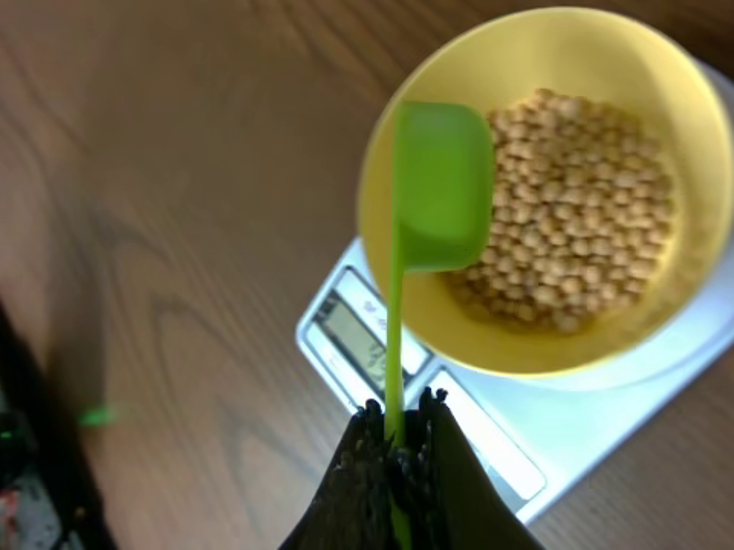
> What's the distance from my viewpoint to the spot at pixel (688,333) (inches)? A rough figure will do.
7 inches.
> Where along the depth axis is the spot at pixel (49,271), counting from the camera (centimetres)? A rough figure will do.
47 centimetres.
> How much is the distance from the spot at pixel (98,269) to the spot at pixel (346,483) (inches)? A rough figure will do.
17 inches.
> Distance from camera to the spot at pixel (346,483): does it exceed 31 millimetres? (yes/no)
Yes.
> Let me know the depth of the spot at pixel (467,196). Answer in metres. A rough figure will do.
0.11 metres.
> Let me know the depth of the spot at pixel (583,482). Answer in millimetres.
216 millimetres.
